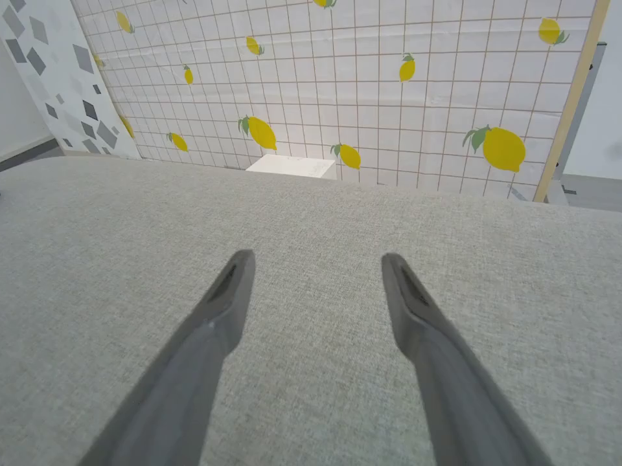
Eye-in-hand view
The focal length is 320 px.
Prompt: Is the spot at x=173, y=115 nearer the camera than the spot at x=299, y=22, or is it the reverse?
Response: Looking at the spot at x=173, y=115 and the spot at x=299, y=22, the camera sits closer to the spot at x=299, y=22.

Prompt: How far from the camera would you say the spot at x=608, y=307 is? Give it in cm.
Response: As far as I can tell, the spot at x=608, y=307 is 15.5 cm from the camera.

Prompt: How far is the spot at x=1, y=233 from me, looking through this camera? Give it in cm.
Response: The distance between the lens and the spot at x=1, y=233 is 27.1 cm.

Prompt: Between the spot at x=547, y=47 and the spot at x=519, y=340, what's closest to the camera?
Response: Of the spot at x=547, y=47 and the spot at x=519, y=340, the one in front from the camera's view is the spot at x=519, y=340.

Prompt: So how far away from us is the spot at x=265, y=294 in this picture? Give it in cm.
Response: Looking through the camera, the spot at x=265, y=294 is about 17.9 cm away.

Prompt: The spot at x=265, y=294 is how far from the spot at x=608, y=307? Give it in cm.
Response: The real-world distance between the spot at x=608, y=307 and the spot at x=265, y=294 is approximately 17.4 cm.

